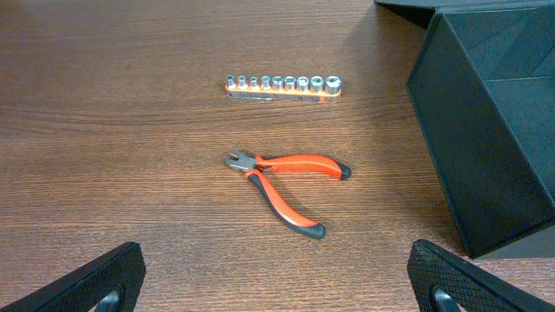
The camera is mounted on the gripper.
Input: checking depth order, the surface at (297, 167) or the surface at (331, 68) nearer the camera?
Output: surface at (297, 167)
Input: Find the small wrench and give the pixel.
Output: not in view
Input: How distant is the surface at (90, 243) from the surface at (244, 136) (cm)?
Output: 15.8
